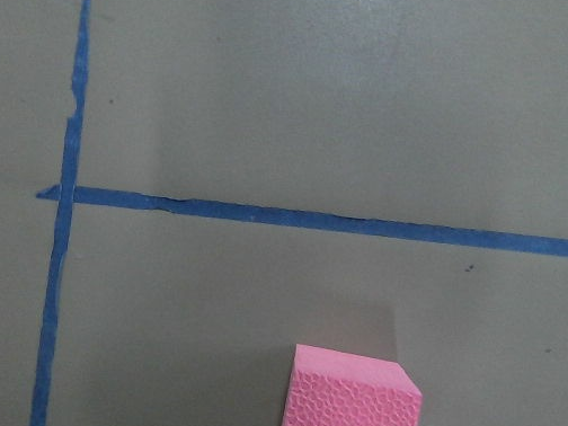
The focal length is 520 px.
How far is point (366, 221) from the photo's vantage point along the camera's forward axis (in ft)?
1.00

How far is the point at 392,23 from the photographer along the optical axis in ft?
1.02

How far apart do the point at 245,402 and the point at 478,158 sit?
19.7 centimetres

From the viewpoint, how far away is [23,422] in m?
0.31

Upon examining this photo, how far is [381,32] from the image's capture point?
311mm

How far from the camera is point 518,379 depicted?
29.4 cm

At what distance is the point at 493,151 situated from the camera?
30.3cm

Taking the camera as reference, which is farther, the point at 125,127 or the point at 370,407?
the point at 125,127

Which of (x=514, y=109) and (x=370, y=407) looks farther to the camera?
(x=514, y=109)

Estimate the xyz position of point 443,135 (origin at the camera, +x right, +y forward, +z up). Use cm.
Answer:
(9.3, 30.5, 4.5)

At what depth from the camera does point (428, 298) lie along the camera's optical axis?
299 mm

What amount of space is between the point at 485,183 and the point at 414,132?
0.166 feet

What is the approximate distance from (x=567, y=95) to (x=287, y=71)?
0.16 m

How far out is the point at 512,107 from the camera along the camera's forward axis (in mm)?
304

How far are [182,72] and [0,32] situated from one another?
11.5cm

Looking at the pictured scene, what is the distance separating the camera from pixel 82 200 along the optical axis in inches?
12.36

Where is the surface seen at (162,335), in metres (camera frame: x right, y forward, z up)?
(-0.072, 0.306, -0.072)

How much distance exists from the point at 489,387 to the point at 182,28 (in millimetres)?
277

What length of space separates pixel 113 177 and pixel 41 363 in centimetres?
11.9

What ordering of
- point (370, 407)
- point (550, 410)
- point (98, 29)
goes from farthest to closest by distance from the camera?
point (98, 29) > point (550, 410) > point (370, 407)

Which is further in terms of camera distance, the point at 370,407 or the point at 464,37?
the point at 464,37

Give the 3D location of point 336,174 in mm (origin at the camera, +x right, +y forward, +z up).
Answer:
(31, 307, 23)

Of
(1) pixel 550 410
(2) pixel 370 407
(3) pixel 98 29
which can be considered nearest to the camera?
(2) pixel 370 407
